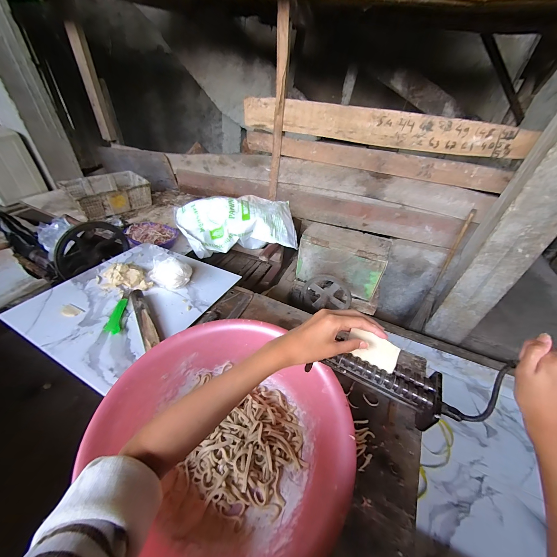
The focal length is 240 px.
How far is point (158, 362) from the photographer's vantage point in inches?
19.07

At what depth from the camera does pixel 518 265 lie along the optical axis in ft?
4.09

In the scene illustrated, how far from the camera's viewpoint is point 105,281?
0.81 m

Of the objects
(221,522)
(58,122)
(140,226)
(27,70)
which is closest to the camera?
(221,522)

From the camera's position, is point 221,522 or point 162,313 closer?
point 221,522

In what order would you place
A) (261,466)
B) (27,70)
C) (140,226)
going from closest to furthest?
(261,466), (140,226), (27,70)

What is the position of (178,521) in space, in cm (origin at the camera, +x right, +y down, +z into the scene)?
(-15.6, 37.8, 37.7)

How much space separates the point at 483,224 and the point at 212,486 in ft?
5.74

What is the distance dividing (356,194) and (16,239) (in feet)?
5.93

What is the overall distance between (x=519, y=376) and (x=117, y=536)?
45.4 centimetres

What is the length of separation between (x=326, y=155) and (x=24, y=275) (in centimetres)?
171.8

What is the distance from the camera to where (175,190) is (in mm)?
2037

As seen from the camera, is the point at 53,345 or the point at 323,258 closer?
the point at 53,345

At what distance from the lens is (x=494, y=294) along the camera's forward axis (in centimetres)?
138.1

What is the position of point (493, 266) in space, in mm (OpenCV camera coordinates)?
(1164, -67, 1310)

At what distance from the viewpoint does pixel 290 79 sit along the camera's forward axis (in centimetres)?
218.5

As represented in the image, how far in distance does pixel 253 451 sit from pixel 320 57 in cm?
281.1

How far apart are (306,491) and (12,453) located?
1.94 m

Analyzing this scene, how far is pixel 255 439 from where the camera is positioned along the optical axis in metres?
0.46

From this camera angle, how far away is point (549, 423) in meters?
0.27

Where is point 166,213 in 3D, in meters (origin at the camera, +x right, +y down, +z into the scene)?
(-0.791, -0.461, 1.711)

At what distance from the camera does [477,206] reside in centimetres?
139.6

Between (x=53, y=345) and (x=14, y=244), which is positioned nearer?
(x=53, y=345)
